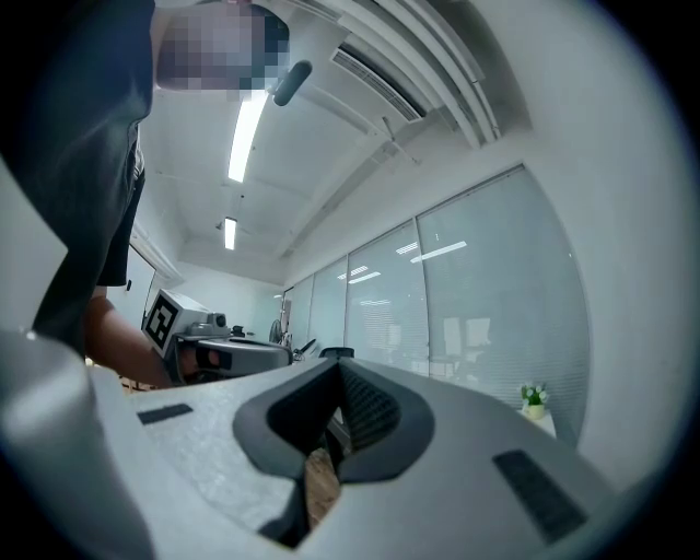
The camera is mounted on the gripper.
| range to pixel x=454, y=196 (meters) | 1.20 |
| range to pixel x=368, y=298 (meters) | 1.83 |
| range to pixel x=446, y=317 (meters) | 1.11 |
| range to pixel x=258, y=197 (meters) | 2.44 |
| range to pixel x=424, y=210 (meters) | 1.42 |
